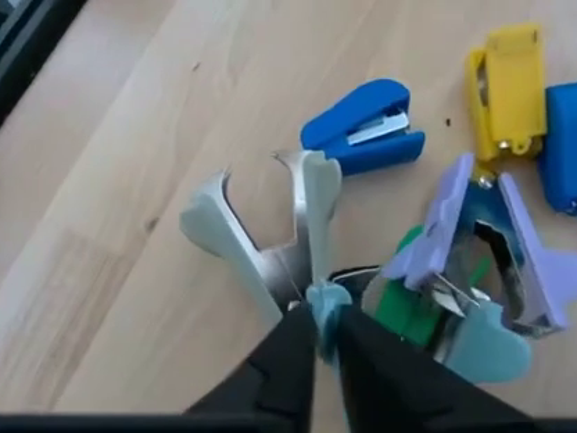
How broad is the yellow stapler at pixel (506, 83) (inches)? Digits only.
1.0

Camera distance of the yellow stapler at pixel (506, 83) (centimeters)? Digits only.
13.7

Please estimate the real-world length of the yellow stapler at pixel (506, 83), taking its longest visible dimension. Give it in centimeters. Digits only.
3.8

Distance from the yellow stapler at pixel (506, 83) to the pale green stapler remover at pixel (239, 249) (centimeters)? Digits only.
9.6

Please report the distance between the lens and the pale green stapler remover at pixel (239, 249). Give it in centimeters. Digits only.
12.9

